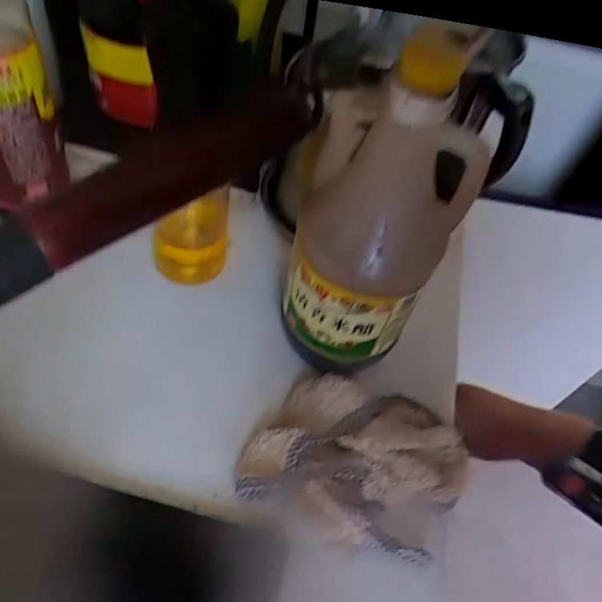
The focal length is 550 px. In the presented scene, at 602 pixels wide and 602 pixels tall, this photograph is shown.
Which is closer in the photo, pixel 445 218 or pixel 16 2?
pixel 445 218

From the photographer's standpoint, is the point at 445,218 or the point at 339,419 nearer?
the point at 445,218

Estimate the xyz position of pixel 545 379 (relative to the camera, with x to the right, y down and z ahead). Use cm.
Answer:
(39.4, 12.7, 88.7)

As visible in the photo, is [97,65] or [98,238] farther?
[97,65]

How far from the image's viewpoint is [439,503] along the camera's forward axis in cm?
34.1

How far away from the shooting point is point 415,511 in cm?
33.8

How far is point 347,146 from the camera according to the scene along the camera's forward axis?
0.978 ft

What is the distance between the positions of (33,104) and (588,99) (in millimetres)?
612

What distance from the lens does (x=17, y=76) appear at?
0.339 meters

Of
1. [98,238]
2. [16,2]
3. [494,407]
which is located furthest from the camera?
[494,407]

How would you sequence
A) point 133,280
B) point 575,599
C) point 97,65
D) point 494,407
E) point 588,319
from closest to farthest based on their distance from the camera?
point 133,280, point 97,65, point 494,407, point 588,319, point 575,599

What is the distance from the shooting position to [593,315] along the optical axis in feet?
2.602

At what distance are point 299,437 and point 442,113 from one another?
7.83 inches

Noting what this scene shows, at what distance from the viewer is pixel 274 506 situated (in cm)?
33.0

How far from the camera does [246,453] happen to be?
0.345m

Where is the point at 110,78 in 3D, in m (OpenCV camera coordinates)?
(-0.163, -0.190, 0.470)

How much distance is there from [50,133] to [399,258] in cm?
25.9

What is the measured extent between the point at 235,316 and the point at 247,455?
13.8cm

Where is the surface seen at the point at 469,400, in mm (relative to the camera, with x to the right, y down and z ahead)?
(163, 96, 532)

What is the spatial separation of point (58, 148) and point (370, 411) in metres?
0.290

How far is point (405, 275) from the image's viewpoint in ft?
0.994

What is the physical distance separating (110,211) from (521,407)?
42.7cm

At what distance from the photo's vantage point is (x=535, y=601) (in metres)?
1.030
